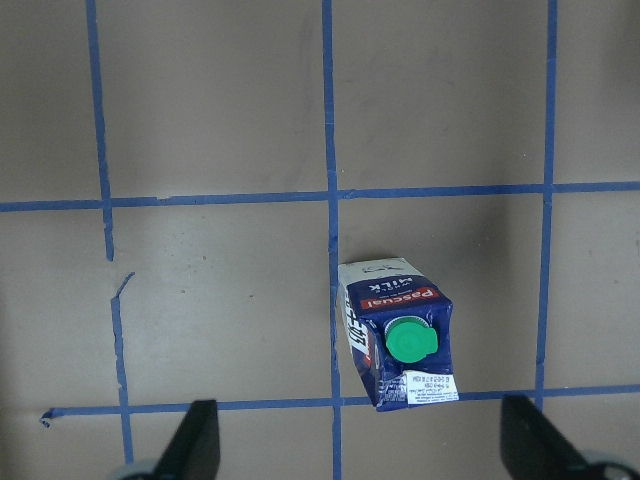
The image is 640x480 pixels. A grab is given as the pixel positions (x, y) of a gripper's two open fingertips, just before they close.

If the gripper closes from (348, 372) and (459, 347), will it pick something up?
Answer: Yes

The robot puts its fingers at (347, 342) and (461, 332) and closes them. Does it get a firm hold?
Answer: Yes

